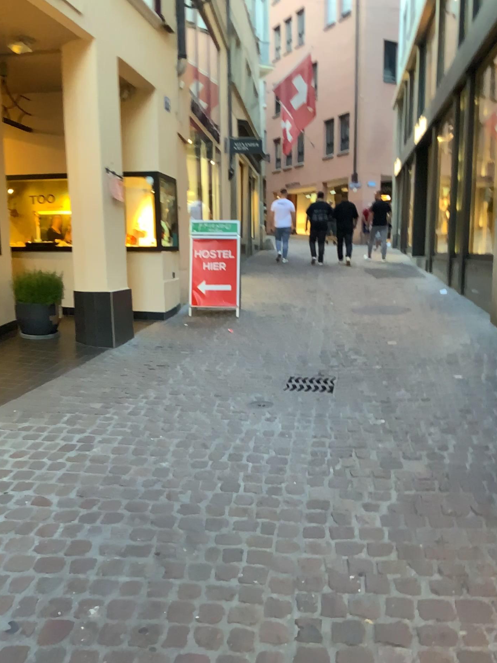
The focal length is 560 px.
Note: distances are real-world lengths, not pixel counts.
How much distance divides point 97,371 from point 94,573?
2611 millimetres

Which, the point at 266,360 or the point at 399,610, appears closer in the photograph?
the point at 399,610

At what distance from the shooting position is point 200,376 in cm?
436

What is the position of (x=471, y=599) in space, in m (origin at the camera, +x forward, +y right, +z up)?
(1.82, 0.72, -0.86)

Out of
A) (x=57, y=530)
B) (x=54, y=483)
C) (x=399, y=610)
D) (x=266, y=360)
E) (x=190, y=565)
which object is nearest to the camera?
(x=399, y=610)

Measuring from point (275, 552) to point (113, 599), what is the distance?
2.01ft

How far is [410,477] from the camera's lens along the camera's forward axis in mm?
2647

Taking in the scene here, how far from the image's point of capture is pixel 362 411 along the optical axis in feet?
11.7

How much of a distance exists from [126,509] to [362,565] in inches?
40.1

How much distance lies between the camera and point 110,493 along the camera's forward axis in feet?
8.39

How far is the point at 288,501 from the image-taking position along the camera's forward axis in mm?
2504

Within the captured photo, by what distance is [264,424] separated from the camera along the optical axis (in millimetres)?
3391

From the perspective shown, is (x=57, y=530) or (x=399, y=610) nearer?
(x=399, y=610)

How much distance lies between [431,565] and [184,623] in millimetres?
884

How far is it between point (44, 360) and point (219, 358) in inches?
58.0

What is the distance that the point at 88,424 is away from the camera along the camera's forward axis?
3366mm

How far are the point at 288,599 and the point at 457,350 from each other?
11.7 feet

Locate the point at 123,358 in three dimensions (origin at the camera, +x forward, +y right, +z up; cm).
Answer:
(491, -109, -23)

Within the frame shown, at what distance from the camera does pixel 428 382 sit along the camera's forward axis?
4.06m

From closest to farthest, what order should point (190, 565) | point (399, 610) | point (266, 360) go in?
point (399, 610), point (190, 565), point (266, 360)

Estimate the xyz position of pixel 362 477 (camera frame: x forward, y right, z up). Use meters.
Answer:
(2.68, 0.54, -0.70)

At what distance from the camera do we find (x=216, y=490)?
2602 mm
